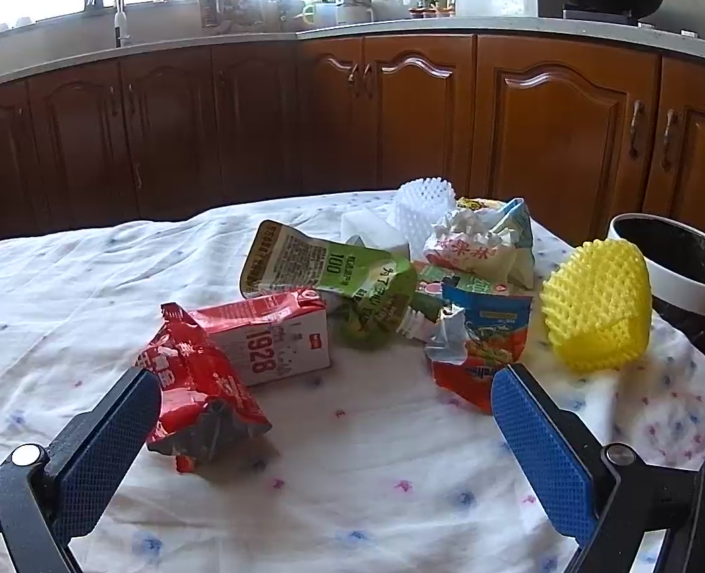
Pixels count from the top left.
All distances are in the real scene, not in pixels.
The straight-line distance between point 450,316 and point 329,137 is 132 cm.
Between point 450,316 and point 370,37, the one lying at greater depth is point 370,37.
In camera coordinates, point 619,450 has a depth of 7 cm.
